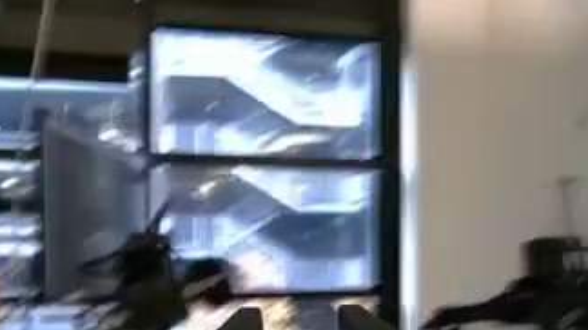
less depth (pixel x=149, y=116 vs pixel x=146, y=296): pixel x=146, y=296
sensor-to-pixel x=282, y=93 distance: 3.34m
measured distance pixel x=146, y=296 to pixel x=282, y=93: 2.75m
